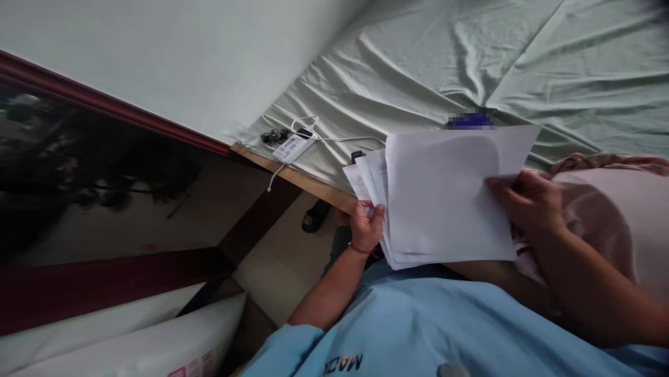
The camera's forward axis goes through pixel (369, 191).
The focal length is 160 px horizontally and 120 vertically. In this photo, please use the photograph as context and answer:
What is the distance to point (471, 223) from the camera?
29.8cm

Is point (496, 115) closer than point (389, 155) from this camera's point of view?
No

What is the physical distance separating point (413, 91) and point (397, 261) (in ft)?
1.853

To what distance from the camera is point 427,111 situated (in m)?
0.424

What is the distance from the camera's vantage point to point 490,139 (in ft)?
0.778

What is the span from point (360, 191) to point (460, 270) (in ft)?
0.912

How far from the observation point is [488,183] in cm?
28.0

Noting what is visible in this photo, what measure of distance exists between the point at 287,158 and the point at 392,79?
17.18 inches

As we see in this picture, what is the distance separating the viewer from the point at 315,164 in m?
0.473

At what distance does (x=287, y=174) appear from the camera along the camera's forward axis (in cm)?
49.7

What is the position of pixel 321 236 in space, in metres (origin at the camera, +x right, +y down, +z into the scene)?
(-0.275, 0.342, 0.941)

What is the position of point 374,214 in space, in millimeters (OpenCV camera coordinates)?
(11, 59, 319)

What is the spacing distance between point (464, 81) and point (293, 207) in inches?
45.13

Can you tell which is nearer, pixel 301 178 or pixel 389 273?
pixel 389 273

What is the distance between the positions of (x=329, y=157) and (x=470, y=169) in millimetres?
344

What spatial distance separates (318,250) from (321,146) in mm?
783

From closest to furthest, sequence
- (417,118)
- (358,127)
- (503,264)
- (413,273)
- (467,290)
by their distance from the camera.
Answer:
(467,290)
(503,264)
(413,273)
(417,118)
(358,127)

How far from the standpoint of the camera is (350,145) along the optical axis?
0.454 m

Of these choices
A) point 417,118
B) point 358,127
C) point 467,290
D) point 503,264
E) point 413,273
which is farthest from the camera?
point 358,127

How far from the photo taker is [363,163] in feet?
0.975

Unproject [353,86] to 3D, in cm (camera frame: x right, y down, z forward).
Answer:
(-4.9, -43.5, 51.7)

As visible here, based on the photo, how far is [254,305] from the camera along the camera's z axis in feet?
3.323

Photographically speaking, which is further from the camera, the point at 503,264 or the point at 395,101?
the point at 395,101
